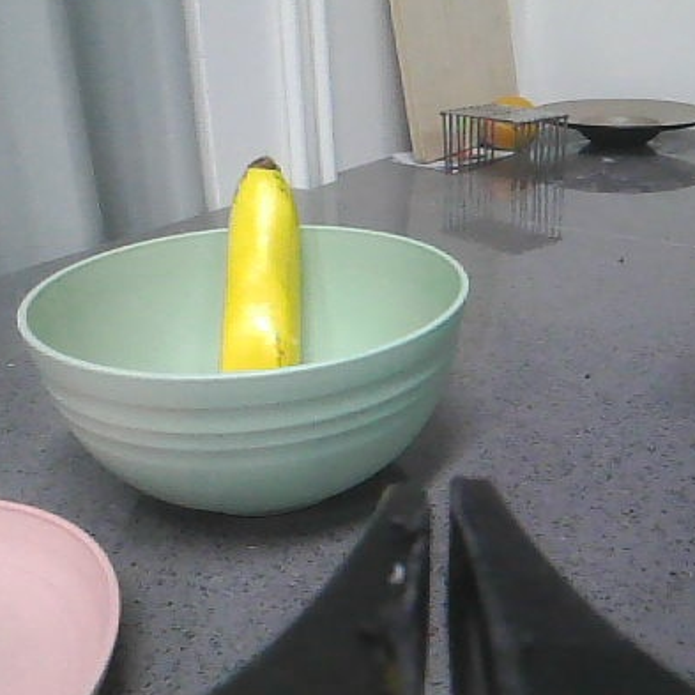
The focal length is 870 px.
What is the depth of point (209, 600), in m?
0.344
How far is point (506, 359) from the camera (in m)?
0.544
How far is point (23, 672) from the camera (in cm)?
30.0
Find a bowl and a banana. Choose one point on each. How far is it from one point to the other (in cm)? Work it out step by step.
Bowl: pixel (122, 328), depth ≈ 44.8 cm
Banana: pixel (264, 241), depth ≈ 45.1 cm
Offset across the image ≈ 8.4 cm
Depth offset = 45.1 − 44.8 = 0.3 cm
Distance = √(offset across the image² + depth offset²) = √(8.4² + 0.3²) = 8.4 cm
